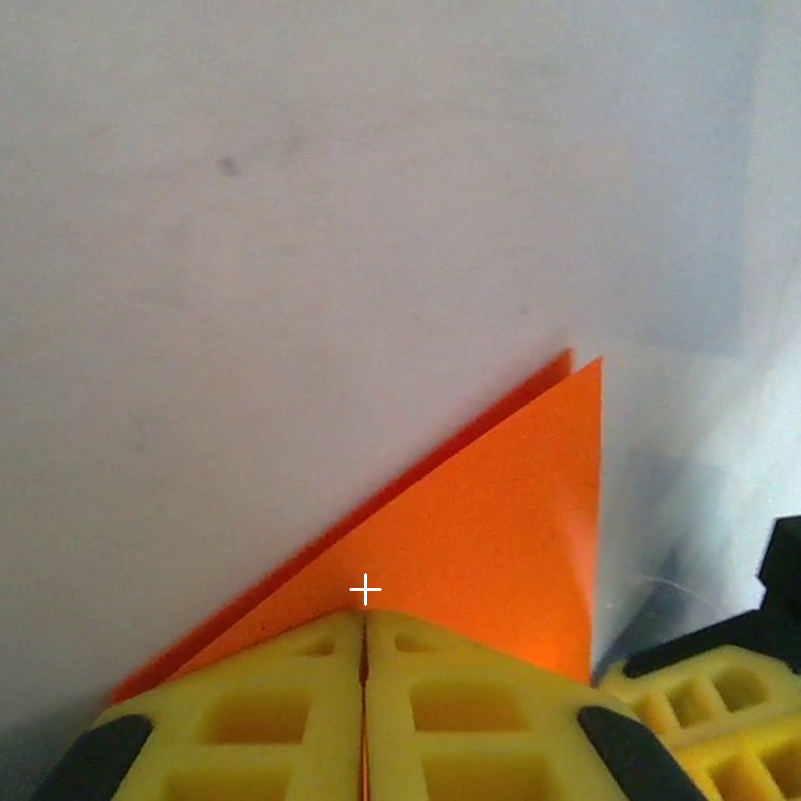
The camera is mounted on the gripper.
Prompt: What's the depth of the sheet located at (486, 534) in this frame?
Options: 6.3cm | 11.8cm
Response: 11.8cm

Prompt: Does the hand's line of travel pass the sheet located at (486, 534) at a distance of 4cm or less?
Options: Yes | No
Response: Yes

